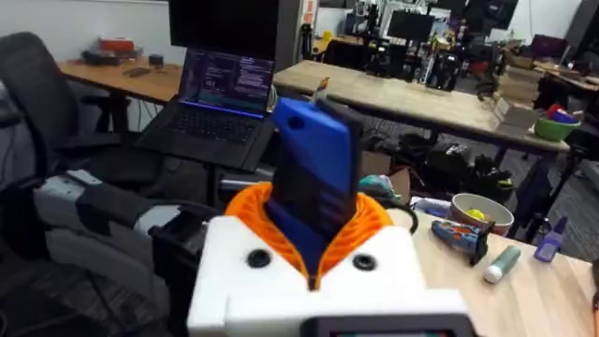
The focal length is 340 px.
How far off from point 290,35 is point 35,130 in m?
2.057

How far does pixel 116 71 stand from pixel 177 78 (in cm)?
31.4

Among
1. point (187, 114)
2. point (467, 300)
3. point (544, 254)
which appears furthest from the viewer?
point (187, 114)

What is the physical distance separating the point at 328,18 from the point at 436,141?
3268 mm

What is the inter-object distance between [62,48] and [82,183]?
6.100 ft

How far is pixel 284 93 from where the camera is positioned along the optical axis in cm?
195.9

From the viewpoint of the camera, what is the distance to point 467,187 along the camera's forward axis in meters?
2.315

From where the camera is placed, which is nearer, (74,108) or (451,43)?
(74,108)

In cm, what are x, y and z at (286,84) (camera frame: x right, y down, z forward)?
(-10.4, -48.5, 211.1)

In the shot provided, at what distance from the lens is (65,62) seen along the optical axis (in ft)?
6.096

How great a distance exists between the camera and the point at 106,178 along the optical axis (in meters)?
1.454

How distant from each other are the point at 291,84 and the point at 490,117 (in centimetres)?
127.1

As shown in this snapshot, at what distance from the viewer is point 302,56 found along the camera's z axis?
3112 millimetres

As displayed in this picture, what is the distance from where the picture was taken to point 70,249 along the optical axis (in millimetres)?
429

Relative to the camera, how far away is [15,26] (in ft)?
5.262

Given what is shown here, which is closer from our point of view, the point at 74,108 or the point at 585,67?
the point at 74,108

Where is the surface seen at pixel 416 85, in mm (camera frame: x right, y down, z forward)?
(878, -608, 2681)

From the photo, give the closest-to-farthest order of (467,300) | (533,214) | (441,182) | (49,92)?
(467,300), (49,92), (533,214), (441,182)

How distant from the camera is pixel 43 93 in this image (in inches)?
56.95

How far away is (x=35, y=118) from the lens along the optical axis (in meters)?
1.332

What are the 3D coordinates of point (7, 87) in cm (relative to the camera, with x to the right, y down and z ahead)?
(-107.6, -27.5, 124.1)

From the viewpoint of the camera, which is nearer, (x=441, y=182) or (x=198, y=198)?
(x=198, y=198)

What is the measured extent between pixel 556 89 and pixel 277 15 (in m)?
3.070
